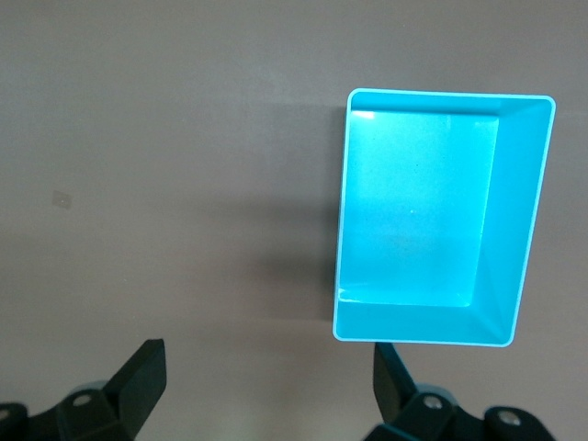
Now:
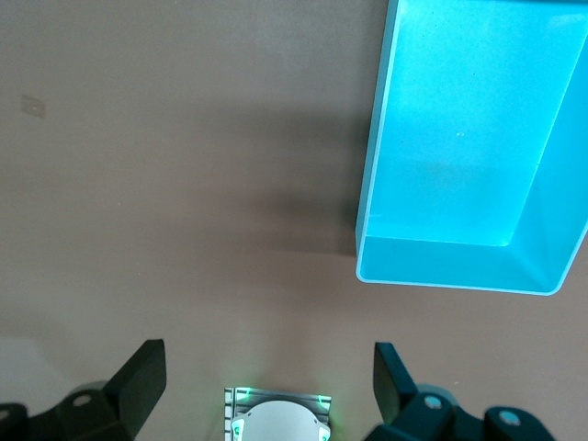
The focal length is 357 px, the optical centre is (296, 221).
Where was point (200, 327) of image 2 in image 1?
[193, 398]
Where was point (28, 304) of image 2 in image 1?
[27, 381]
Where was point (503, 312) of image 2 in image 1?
[477, 372]
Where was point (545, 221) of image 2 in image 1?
[492, 281]
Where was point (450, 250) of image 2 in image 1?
[418, 311]
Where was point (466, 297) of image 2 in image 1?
[440, 357]
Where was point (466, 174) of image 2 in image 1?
[423, 244]
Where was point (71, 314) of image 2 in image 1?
[68, 390]
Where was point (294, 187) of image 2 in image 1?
[278, 261]
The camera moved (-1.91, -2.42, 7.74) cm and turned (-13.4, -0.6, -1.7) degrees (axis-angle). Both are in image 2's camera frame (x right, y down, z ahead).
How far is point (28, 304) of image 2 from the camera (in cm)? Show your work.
In image 1: (27, 381)
Lens distortion: small
Corrected for the turn = (27, 381) rotated by (13.4, 0.6, 1.7) degrees = (48, 281)
Parallax in y = 281 - 304 = -23 px
Pixels from centre = 281 - 221 = 60 px
Depth = (focal length * move down - pixels from centre * move ahead) / parallax = (357 * (-2.42) - 60 * 7.74) / (-23) = (-863.94 - 464.4) / (-23) = -1328.34 / (-23) = 57.8 cm
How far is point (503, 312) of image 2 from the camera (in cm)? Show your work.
In image 1: (477, 372)
Lens distortion: small
Corrected for the turn = (477, 372) rotated by (13.4, 0.6, 1.7) degrees = (466, 286)
Parallax in x = 466 - 503 = -37 px
Pixels from centre = 466 - 296 = 170 px
Depth = (focal length * move right - pixels from centre * move ahead) / parallax = (357 * (-1.91) - 170 * 7.74) / (-37) = (-681.87 - 1315.8) / (-37) = -1997.67 / (-37) = 54.0 cm
